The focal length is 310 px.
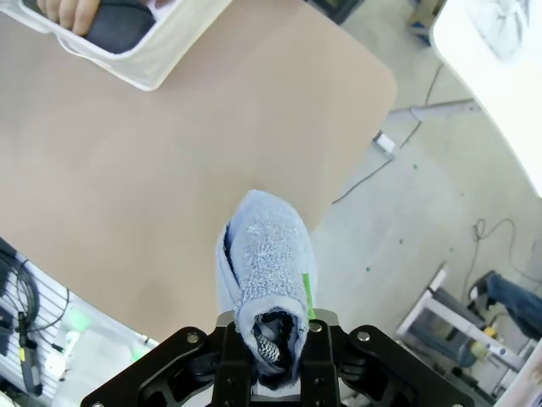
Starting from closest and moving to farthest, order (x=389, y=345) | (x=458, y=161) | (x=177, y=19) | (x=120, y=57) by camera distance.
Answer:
(x=389, y=345) < (x=120, y=57) < (x=177, y=19) < (x=458, y=161)

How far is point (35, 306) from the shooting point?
1.733 feet

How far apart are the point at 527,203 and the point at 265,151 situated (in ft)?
8.12

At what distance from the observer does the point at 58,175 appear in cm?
38.3

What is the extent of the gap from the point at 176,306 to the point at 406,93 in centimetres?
152.6

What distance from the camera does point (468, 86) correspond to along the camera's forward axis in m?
0.51

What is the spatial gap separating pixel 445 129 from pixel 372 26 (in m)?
0.71

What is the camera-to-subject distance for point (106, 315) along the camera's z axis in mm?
571

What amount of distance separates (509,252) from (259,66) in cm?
241.6

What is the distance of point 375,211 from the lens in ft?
4.97

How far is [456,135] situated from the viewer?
156.3cm

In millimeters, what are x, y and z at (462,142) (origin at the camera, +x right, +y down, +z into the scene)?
(1153, -415, 1583)

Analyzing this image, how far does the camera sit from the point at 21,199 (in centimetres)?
37.3

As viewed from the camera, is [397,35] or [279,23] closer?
[279,23]

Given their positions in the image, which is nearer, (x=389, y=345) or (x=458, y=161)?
(x=389, y=345)

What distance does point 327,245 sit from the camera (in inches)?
58.62

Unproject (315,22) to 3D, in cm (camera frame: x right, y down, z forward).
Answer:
(6.9, -30.0, 42.2)
